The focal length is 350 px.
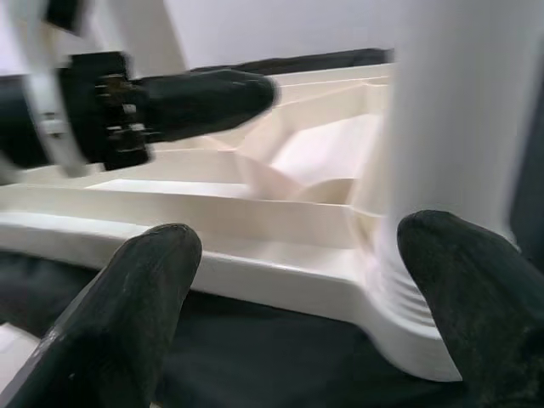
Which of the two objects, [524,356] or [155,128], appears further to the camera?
[155,128]

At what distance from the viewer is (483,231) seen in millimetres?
76

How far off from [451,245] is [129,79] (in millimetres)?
149

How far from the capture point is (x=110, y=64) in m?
0.156

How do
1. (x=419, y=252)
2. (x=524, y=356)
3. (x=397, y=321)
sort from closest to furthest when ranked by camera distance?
(x=524, y=356) < (x=419, y=252) < (x=397, y=321)

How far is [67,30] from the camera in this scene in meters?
0.157

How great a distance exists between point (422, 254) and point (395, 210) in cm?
2.7

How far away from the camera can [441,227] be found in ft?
0.270

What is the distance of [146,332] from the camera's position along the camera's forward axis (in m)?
0.066

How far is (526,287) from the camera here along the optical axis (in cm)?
6.0

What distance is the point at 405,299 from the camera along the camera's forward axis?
132mm

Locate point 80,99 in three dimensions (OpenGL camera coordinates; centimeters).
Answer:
(-8.5, 4.4, -15.3)

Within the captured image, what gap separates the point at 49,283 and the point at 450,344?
10.64 inches

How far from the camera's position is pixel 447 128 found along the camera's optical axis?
3.90 inches

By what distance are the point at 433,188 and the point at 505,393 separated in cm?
6.0

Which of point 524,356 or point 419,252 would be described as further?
point 419,252

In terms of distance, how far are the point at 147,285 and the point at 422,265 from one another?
66 mm

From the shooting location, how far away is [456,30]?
3.46 inches

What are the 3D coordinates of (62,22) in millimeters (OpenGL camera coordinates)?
(-94, 80, -155)

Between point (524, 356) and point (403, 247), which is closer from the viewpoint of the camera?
point (524, 356)

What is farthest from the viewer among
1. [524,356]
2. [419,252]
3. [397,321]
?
[397,321]

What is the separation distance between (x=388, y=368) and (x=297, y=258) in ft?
0.215

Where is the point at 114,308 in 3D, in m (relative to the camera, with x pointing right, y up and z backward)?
(-0.027, -0.019, -0.059)
